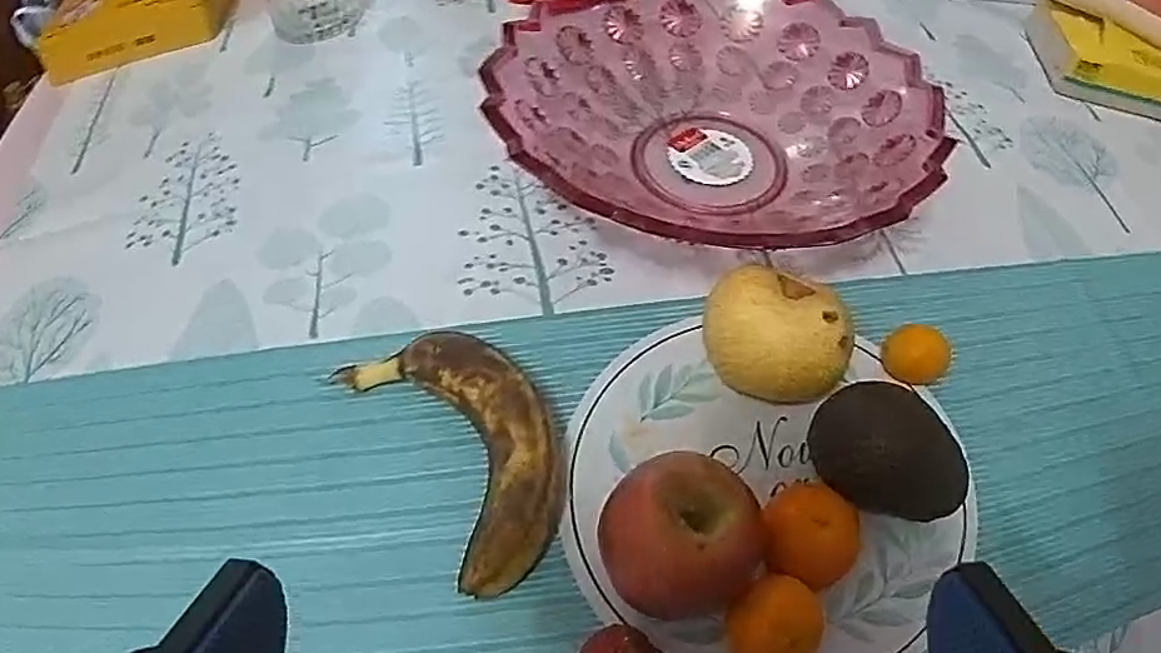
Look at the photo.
Straight-line distance, the dark avocado near (887,448) to the yellow tissue pack near (1107,54): 467 mm.
Straight-line distance, the red apple near (679,531) to the brown banana near (511,457): 86 mm.
Straight-line distance, the yellow box near (139,15) to the yellow pear near (778,330): 595 mm.
The yellow pear near (778,330) is roughly 73 mm across.
A grasp on the red apple near (679,531) requires a jaw opening of about 65 mm.
